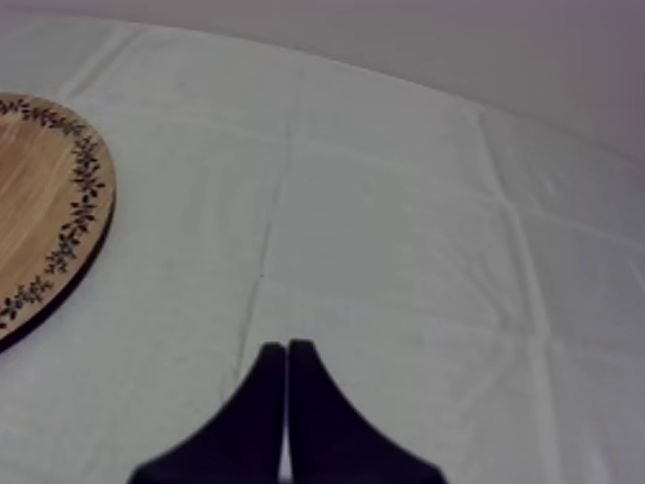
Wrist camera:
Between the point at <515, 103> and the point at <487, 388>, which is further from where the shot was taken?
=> Looks like the point at <515, 103>.
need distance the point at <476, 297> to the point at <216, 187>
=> Estimated: 0.225 meters.
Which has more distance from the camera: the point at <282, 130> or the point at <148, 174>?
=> The point at <282, 130> is further away.
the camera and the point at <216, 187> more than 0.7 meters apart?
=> no
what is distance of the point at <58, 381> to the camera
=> Looks like 0.248 meters.
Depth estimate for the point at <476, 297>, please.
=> The depth is 0.383 meters.
